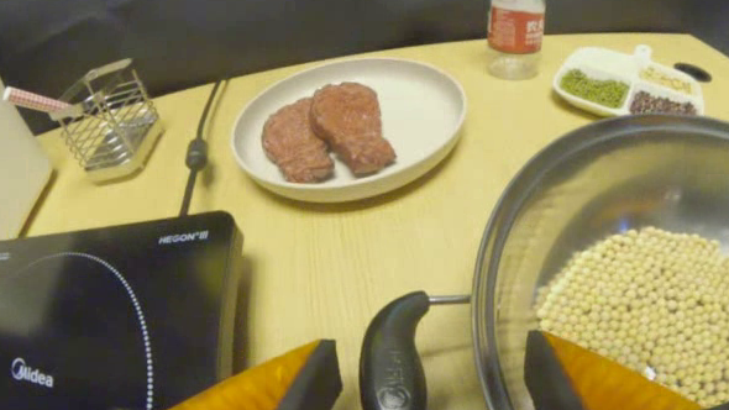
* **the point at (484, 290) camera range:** 142 mm.
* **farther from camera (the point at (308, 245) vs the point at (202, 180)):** The point at (202, 180).
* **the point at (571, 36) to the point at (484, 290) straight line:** 499 mm.
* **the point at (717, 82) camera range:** 324 mm.
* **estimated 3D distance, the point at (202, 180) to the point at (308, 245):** 150 mm.
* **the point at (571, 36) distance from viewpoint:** 453 mm.
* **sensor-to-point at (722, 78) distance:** 329 mm.
